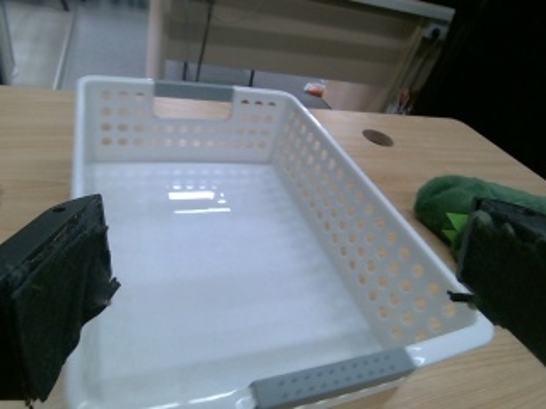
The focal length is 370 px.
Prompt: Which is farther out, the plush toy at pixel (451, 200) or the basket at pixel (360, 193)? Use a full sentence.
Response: Seen from the camera, of the plush toy at pixel (451, 200) and the basket at pixel (360, 193) the further one is the plush toy.

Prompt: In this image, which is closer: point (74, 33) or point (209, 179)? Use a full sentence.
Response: Comparing point (74, 33) and point (209, 179), the smaller distance from the camera belongs to point (209, 179).

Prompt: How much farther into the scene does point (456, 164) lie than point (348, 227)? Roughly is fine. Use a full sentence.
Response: With point (348, 227) set to zero depth, point (456, 164) sits at 266 millimeters.

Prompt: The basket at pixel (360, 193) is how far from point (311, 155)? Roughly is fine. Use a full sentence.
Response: The 3D distance between point (311, 155) and the basket at pixel (360, 193) comes to 78 millimeters.

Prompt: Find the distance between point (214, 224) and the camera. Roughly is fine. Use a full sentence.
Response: The distance between the lens and point (214, 224) is 328 millimeters.

